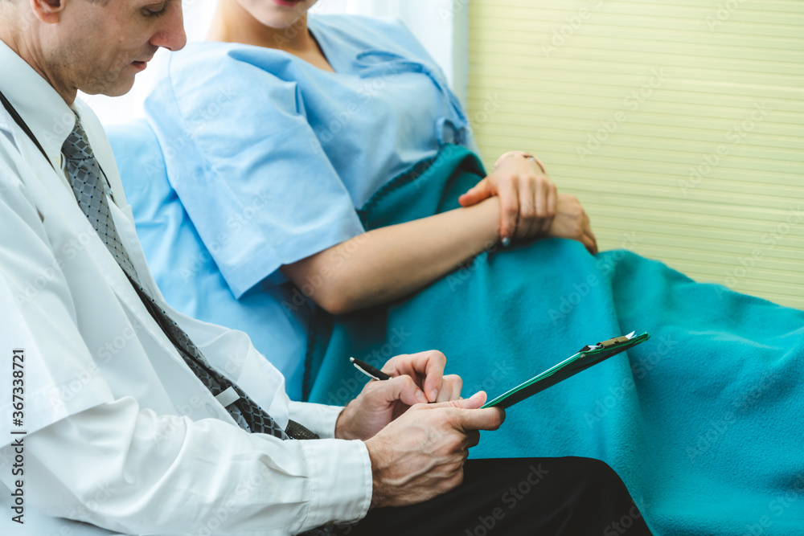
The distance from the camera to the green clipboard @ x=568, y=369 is 114 cm.
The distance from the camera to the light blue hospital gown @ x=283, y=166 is 152 cm.
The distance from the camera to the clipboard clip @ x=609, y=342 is 113 cm.
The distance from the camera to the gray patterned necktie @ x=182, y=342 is 122 cm.
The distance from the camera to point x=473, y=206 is 158 cm.
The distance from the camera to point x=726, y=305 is 156 cm.
